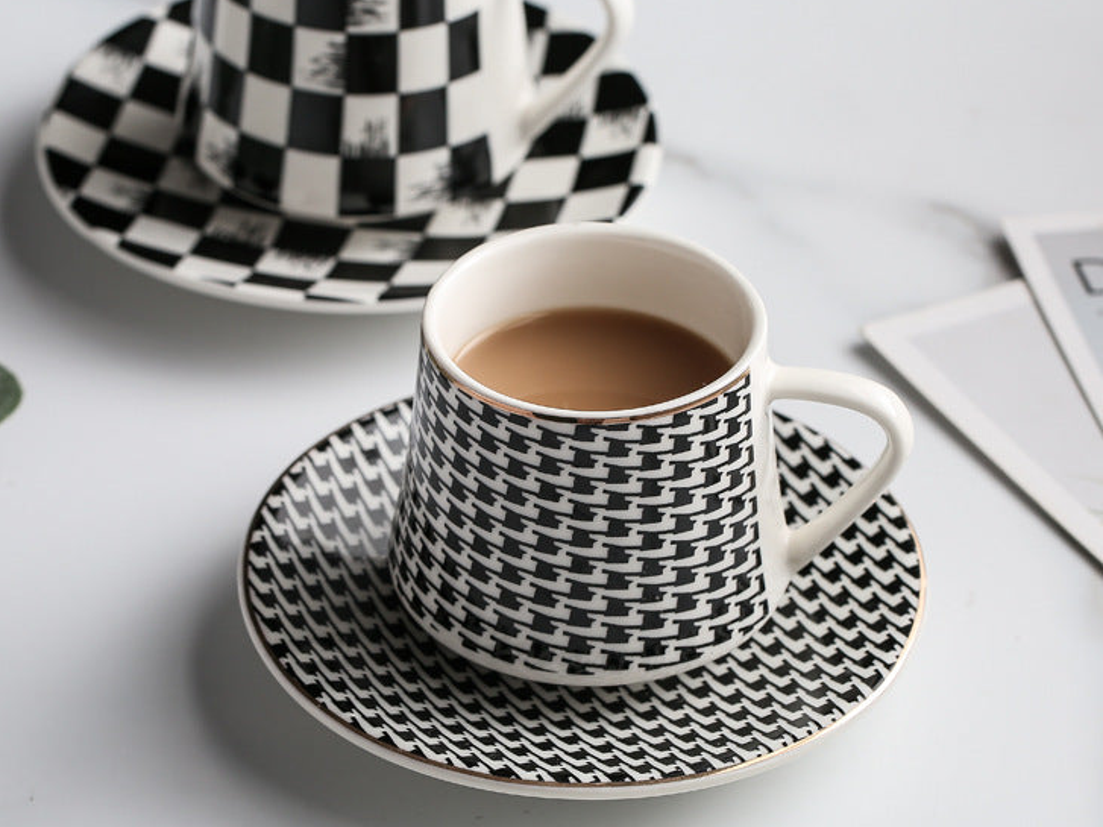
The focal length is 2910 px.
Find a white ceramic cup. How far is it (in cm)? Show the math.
Location: (609, 480)
Opposite edges: (422, 625), (763, 339)
Size in pixels = √((763 - 422)² + (625 - 339)²) = 445 px
Actual size ≈ 9.2 cm
Distance from the camera = focal length × actual size / size in pixels = 2910 × 9.2 / 445 = 60.2 cm
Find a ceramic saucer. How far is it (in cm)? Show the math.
Location: (562, 727)
Opposite edges: (246, 618), (901, 660)
Size in pixels = √((901 - 246)² + (660 - 618)²) = 656 px
Actual size ≈ 13.7 cm
Distance from the camera = focal length × actual size / size in pixels = 2910 × 13.7 / 656 = 60.8 cm
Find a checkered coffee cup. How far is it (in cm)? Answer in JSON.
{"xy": [372, 40], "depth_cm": 71.8}
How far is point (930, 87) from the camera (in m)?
0.827
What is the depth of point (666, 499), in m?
0.587
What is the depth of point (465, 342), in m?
0.629
